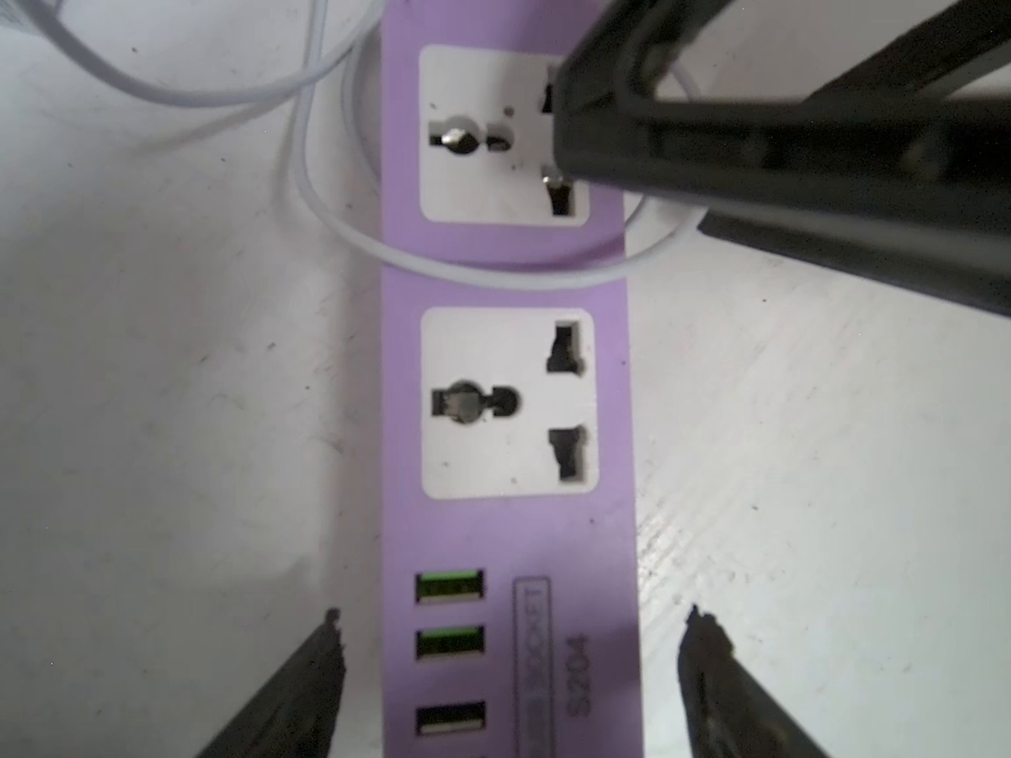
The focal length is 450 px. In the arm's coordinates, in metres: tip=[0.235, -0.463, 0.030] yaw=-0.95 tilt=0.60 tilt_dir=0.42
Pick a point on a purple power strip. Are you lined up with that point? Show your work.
Purple power strip: at (506, 530)
Spot straight below the gripper: (503, 647)
Offset right in the picture: about -0.001 m
Offset up in the picture: about 0.024 m
Picture right, in the arm's axes = (cos(yaw), sin(yaw)) = (cos(-0.95), sin(-0.95)) = (0.582, -0.813)
Picture up, in the arm's axes = (-sin(yaw), cos(yaw)) = (0.813, 0.582)
Move = offset right * picture right + offset up * picture up = -0.001 * (0.582, -0.813) + 0.024 * (0.813, 0.582) = (0.019, 0.015) m
Goal = tip + move = (0.235, -0.463) + (0.019, 0.015) = (0.254, -0.448) m
Distance to move = sqrt(0.019^2 + 0.015^2) = 0.024 m
Lined up (within 0.02 m)? 0.024 >= 0.02, so no
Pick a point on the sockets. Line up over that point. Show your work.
Sockets: at (506, 403)
Spot straight below the gripper: (503, 647)
Offset right in the picture: about -0.001 m
Offset up in the picture: about 0.047 m
Picture right, in the arm's axes = (cos(yaw), sin(yaw)) = (cos(-0.95), sin(-0.95)) = (0.582, -0.813)
Picture up, in the arm's axes = (-sin(yaw), cos(yaw)) = (0.813, 0.582)
Move = offset right * picture right + offset up * picture up = -0.001 * (0.582, -0.813) + 0.047 * (0.813, 0.582) = (0.038, 0.028) m
Goal = tip + move = (0.235, -0.463) + (0.038, 0.028) = (0.273, -0.435) m
Distance to move = sqrt(0.038^2 + 0.028^2) = 0.047 m
Lined up already (within 0.02 m)? 0.047 >= 0.02, so no
